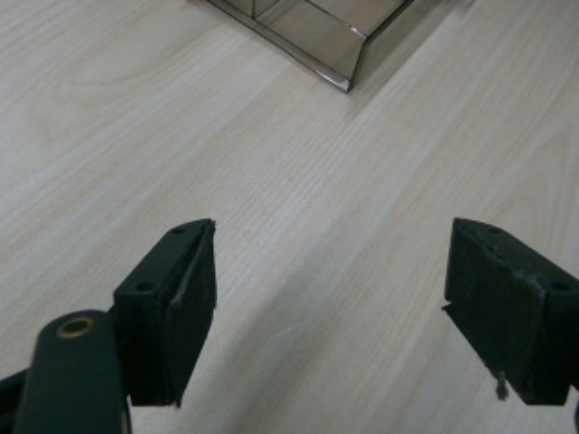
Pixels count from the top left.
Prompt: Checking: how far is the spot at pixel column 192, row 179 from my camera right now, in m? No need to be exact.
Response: 0.16 metres

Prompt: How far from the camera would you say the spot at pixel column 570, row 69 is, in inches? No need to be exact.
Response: 8 inches

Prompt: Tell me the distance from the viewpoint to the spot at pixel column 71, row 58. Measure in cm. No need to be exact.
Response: 19 centimetres

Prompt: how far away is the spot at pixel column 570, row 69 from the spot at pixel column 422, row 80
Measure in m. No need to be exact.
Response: 0.08 metres

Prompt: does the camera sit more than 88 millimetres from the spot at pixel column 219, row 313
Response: yes

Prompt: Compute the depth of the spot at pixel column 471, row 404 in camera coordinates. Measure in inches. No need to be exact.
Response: 5 inches

